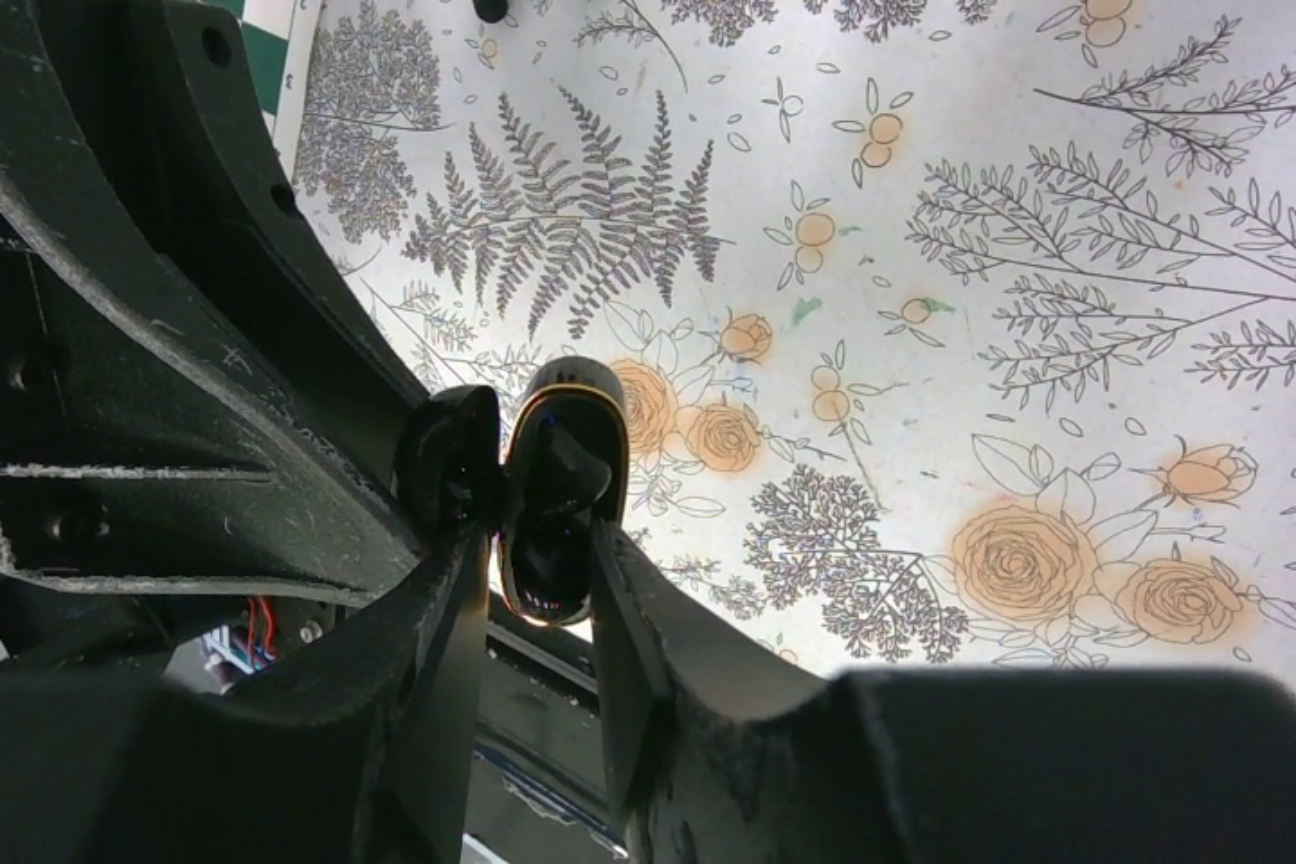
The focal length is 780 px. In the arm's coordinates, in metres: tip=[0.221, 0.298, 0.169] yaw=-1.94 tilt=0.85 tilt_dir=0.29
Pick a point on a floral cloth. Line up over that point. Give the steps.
Floral cloth: pixel (900, 224)
Spot straight below the gripper: (535, 536)
Gap right in the picture ≈ 0.027 m
Gap up in the picture ≈ 0.060 m
Picture right, in the arm's axes = (cos(yaw), sin(yaw)) = (cos(-1.94), sin(-1.94)) = (-0.361, -0.933)
Picture up, in the arm's axes = (-sin(yaw), cos(yaw)) = (0.933, -0.361)
Move = gap right · picture right + gap up · picture up = 0.027 · (-0.361, -0.933) + 0.060 · (0.933, -0.361) = (0.046, -0.047) m
Goal = tip + move = (0.221, 0.298) + (0.046, -0.047) = (0.267, 0.251) m
Length of the move = √(0.046² + (-0.047)²) = 0.066 m
Lined up before moving (within 0.02 m)? 0.066 ≥ 0.02, so no
